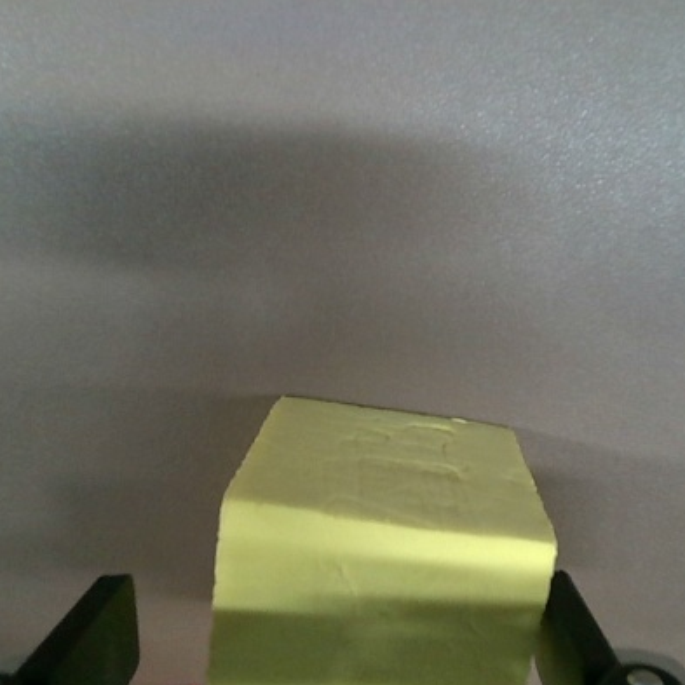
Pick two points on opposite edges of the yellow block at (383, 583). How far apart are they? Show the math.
True span ~ 5.8 cm
Edges: (217, 571), (545, 596)
Span in the image = sqrt((545 - 217)**2 + (596 - 571)**2) = 329 px
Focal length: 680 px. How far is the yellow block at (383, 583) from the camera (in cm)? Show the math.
Distance = focal length * true span / span in the image = 680 * 5.8 / 329 = 12.0 cm
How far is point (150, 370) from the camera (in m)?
0.176
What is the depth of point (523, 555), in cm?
11.8
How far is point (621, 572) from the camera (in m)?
0.183
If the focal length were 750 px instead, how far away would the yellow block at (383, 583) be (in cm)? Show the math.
Distance = focal length * true span / span in the image = 750 * 5.8 / 329 = 13.2 cm
